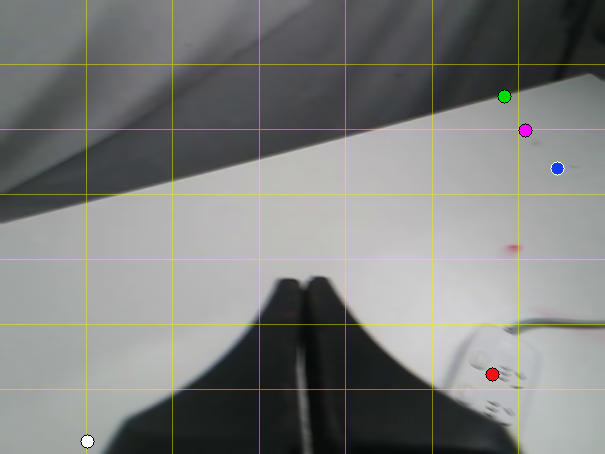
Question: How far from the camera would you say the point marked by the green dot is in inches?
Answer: about 36.1 inches

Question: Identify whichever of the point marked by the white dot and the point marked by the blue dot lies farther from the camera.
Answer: the point marked by the blue dot

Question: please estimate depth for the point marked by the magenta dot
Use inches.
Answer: about 33.1 inches

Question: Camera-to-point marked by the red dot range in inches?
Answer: about 19.2 inches

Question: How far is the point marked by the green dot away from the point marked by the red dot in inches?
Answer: about 24.0 inches

